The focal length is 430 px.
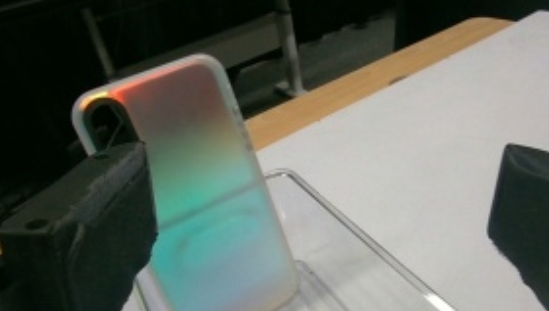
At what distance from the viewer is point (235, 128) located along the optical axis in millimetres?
221

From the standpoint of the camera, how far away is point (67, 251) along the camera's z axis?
6.6 cm

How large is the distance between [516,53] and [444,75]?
0.318 ft

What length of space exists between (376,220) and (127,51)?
5.461 feet

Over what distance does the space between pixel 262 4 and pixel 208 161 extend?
193.0cm

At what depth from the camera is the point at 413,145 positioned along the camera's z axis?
37.0cm

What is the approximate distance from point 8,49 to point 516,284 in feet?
5.421

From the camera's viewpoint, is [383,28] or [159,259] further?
[383,28]

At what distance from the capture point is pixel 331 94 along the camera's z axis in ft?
1.738

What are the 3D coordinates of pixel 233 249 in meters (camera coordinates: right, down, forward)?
(-0.022, 0.052, 0.231)

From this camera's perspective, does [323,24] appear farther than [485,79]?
Yes

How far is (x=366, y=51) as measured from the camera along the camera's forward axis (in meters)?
2.302

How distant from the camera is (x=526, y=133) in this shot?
1.168 ft

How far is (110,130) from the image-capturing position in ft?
0.663

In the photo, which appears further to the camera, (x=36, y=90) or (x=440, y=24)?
(x=36, y=90)

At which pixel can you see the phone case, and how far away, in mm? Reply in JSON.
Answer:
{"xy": [208, 208], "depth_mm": 222}

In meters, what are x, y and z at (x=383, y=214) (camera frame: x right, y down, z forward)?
(0.080, 0.043, 0.304)

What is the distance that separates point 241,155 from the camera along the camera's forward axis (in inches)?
8.83
